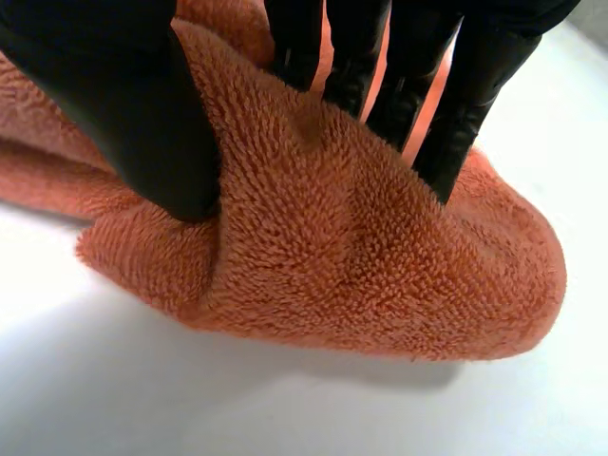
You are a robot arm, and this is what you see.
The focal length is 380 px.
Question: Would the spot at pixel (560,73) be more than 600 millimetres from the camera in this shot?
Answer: No.

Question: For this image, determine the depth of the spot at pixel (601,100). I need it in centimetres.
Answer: 41.8 centimetres.

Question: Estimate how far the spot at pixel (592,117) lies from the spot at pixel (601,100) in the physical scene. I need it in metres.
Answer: 0.065 metres.

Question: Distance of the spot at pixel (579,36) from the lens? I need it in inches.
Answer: 22.6 inches.

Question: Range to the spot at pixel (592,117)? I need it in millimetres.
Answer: 378 millimetres.

